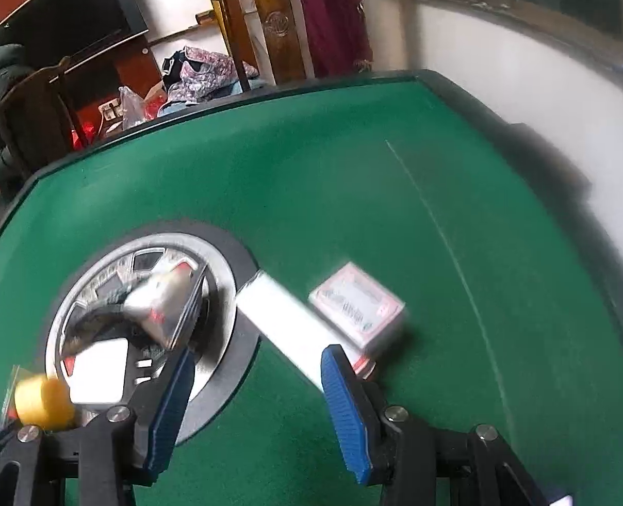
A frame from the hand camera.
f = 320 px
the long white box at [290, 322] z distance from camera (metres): 0.18
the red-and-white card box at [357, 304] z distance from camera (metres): 0.18
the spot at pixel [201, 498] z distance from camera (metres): 0.14
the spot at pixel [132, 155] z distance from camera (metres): 0.45
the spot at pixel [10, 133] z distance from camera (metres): 0.56
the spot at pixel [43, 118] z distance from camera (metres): 0.69
